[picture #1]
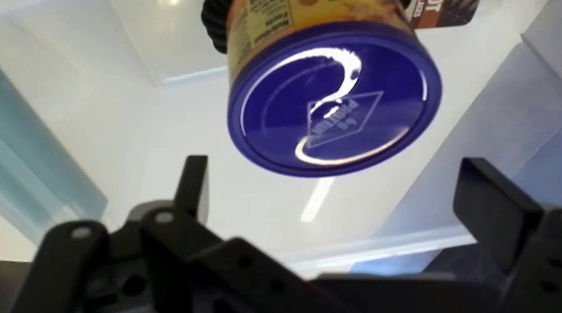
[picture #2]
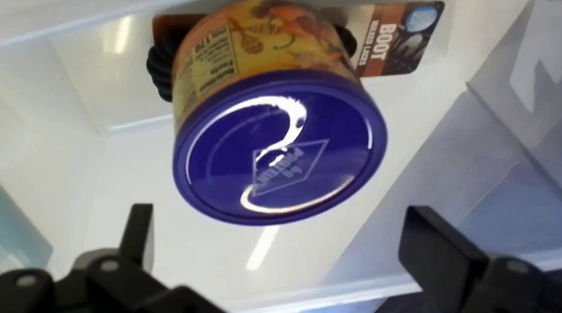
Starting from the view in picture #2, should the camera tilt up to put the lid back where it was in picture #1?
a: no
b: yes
a

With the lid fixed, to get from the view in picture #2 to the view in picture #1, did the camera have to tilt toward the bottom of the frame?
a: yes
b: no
a

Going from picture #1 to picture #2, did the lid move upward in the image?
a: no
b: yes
a

